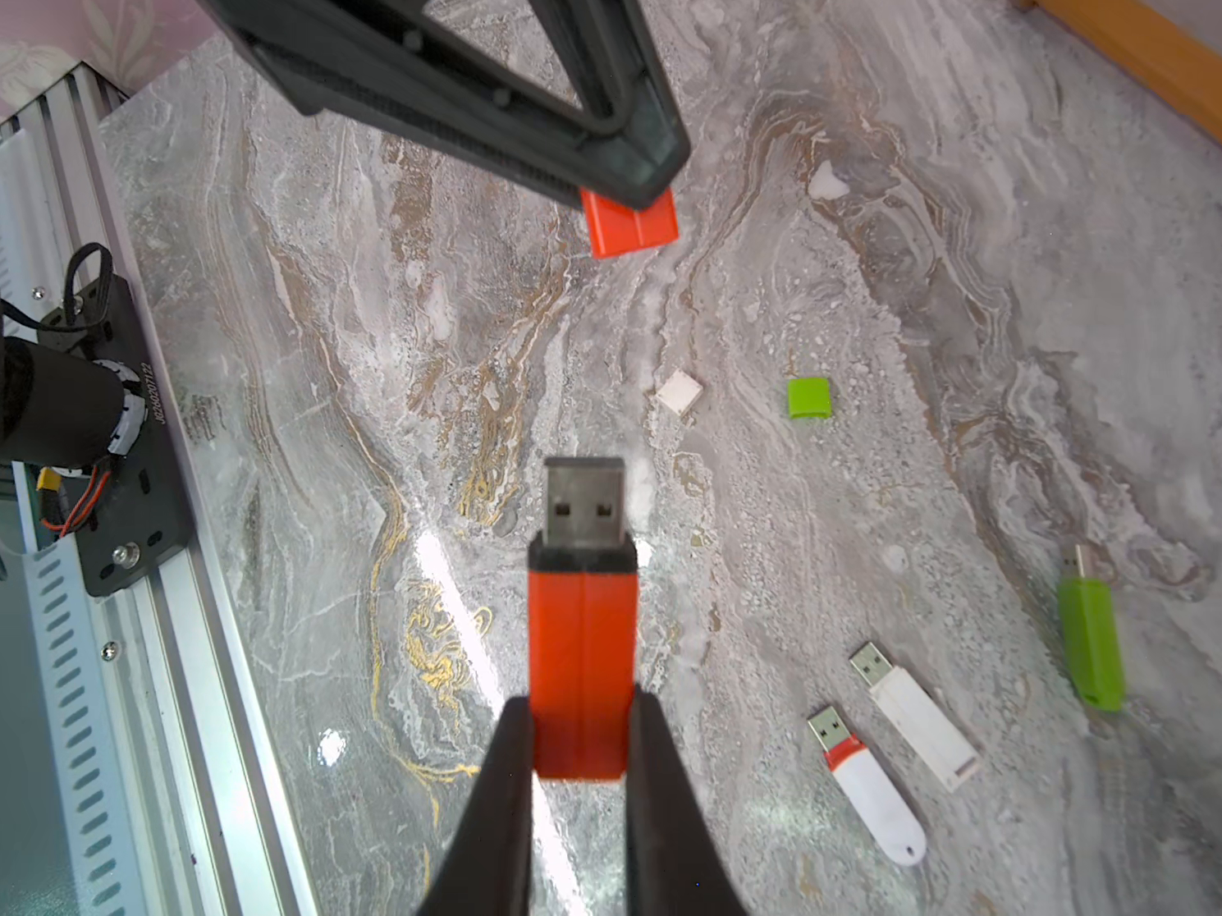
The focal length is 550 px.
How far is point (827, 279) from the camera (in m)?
0.276
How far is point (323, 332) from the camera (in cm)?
33.9
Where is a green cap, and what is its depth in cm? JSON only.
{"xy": [807, 399], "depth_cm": 25.8}
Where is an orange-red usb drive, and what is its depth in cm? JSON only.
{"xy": [583, 649], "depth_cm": 7.9}
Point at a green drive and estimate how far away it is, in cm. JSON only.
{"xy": [1090, 641], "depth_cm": 20.6}
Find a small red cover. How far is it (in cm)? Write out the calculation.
Location: (632, 227)
Endpoints: (587, 225), (675, 212)
Size in pixels = √((675 - 587)² + (225 - 212)²) = 89 px
True size ≈ 1.7 cm
Depth = focal length · true size / size in pixels = 550 · 1.7 / 89 = 10.5 cm
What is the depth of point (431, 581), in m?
0.287
